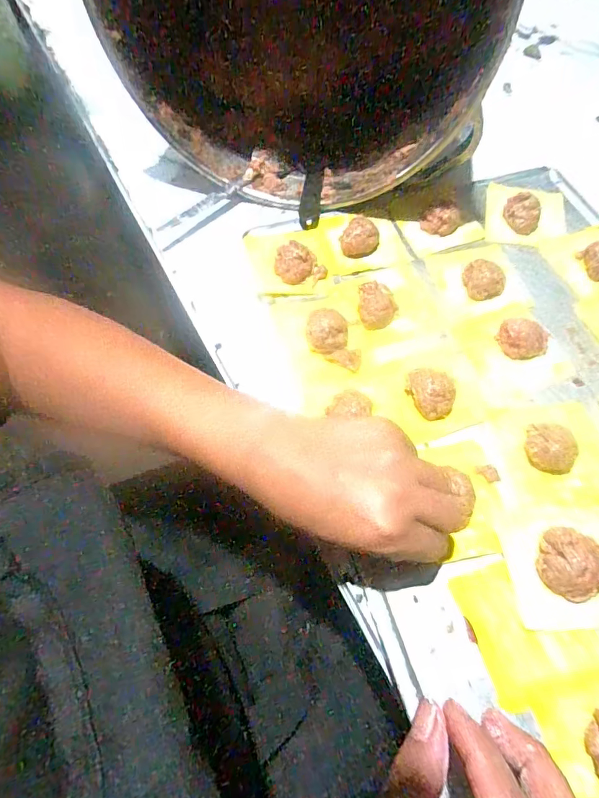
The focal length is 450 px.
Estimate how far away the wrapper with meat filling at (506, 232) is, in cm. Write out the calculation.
Opposite edges: (484, 215), (565, 215)
Physical size: about 7.7 cm
Size in pixels = 565 - 484 = 81 px
Distance = focal length * physical size / size in pixels = 450 * 7.7 / 81 = 42.8 cm
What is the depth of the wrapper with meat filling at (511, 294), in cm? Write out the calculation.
Opposite edges: (438, 304), (525, 285)
Physical size: about 7.7 cm
Size in pixels = sqrt((525 - 438)^2 + (304 - 285)^2) = 89 px
Distance = focal length * physical size / size in pixels = 450 * 7.7 / 89 = 38.9 cm
